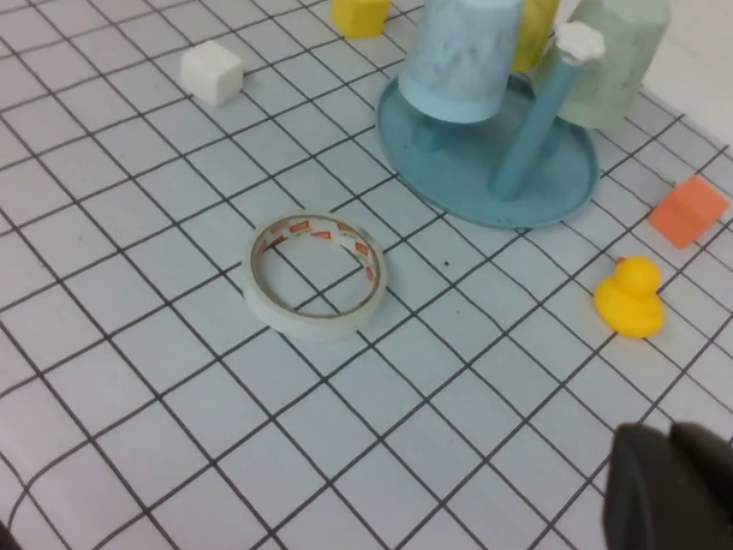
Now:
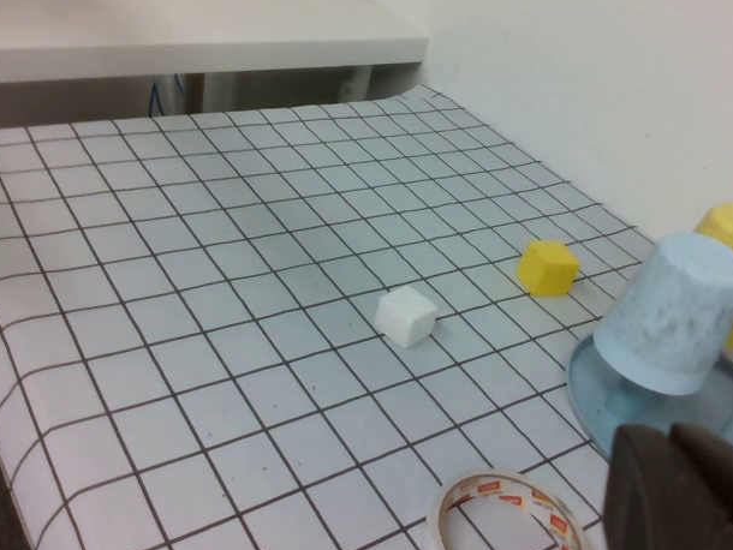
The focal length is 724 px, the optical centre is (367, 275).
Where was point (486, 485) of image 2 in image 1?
[296, 226]
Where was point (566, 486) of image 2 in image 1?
[373, 217]
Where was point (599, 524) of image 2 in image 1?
[401, 245]
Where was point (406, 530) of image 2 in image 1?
[225, 273]
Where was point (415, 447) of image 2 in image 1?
[230, 201]
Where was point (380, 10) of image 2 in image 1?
out of view
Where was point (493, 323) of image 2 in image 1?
[306, 72]
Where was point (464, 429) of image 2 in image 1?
[278, 179]
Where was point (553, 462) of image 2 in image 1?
[362, 198]
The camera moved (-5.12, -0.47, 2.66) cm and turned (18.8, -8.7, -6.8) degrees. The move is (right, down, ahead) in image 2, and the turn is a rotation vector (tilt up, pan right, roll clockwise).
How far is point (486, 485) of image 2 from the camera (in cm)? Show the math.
In image 1: (296, 226)
Lens distortion: small
Without the rotation = (296, 226) rotated by (-18.8, 8.7, 6.8) degrees = (398, 466)
Shift in x = 398 - 486 = -88 px
Pixels from centre = 398 - 367 = 31 px
Depth = (focal length × move right - pixels from centre × move ahead) / shift = (724 × (-5.12) - 31 × 2.66) / (-88) = (-3706.88 - 82.46) / (-88) = -3789.34 / (-88) = 43.1 cm
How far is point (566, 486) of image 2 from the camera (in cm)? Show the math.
In image 1: (373, 217)
Lens distortion: small
Without the rotation = (373, 217) rotated by (-18.8, 8.7, 6.8) degrees = (479, 467)
Shift in x = 479 - 566 = -87 px
Pixels from centre = 479 - 367 = 112 px
Depth = (focal length × move right - pixels from centre × move ahead) / shift = (724 × (-5.12) - 112 × 2.66) / (-87) = (-3706.88 - 297.92) / (-87) = -4004.8 / (-87) = 46.0 cm
